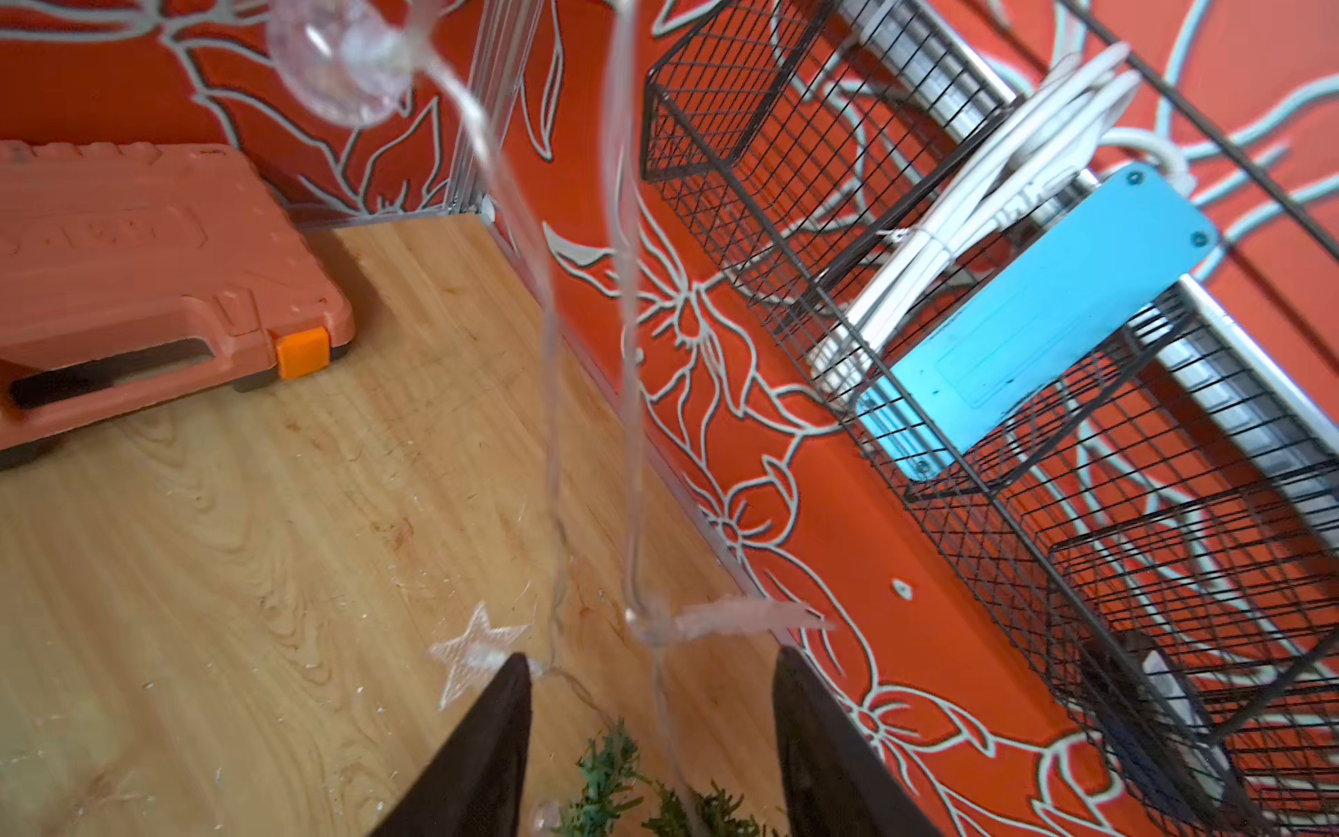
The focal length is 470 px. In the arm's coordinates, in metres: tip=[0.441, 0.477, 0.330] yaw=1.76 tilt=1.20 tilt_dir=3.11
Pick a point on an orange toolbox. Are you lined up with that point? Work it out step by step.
Orange toolbox: pixel (169, 291)
Spot straight below the gripper: (421, 767)
Offset right in the picture ≈ -0.240 m
Offset up in the picture ≈ 0.230 m
Picture right, in the arm's axes = (cos(yaw), sin(yaw)) = (cos(1.76), sin(1.76)) = (-0.188, 0.982)
Picture up, in the arm's axes = (-sin(yaw), cos(yaw)) = (-0.982, -0.188)
Move = offset right × picture right + offset up × picture up = -0.240 × (-0.188, 0.982) + 0.230 × (-0.982, -0.188) = (-0.181, -0.279) m
New position = tip + move = (0.441, 0.477) + (-0.181, -0.279) = (0.260, 0.198) m
Distance to move = √((-0.181)² + (-0.279)²) = 0.333 m
Lined up (within 0.02 m)? 0.333 ≥ 0.02, so no
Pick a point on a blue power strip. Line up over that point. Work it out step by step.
Blue power strip: pixel (1137, 234)
Spot straight below the gripper: (421, 767)
Offset right in the picture ≈ 0.190 m
Offset up in the picture ≈ 0.168 m
Picture right, in the arm's axes = (cos(yaw), sin(yaw)) = (cos(1.76), sin(1.76)) = (-0.188, 0.982)
Picture up, in the arm's axes = (-sin(yaw), cos(yaw)) = (-0.982, -0.188)
Move = offset right × picture right + offset up × picture up = 0.190 × (-0.188, 0.982) + 0.168 × (-0.982, -0.188) = (-0.201, 0.155) m
New position = tip + move = (0.441, 0.477) + (-0.201, 0.155) = (0.240, 0.632) m
Distance to move = √((-0.201)² + 0.155²) = 0.254 m
Lined up before moving (within 0.02 m)? 0.254 ≥ 0.02, so no
